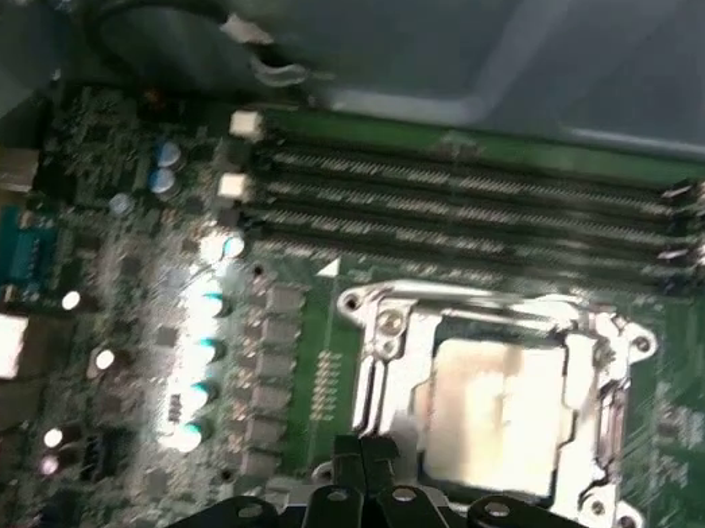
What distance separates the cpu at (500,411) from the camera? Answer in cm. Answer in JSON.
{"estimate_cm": 17}
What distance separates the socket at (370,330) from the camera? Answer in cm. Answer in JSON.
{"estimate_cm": 17}
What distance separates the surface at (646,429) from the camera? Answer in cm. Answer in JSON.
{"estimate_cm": 18}
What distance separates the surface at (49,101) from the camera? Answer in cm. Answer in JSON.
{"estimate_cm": 18}
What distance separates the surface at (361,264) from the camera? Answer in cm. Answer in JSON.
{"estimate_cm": 18}
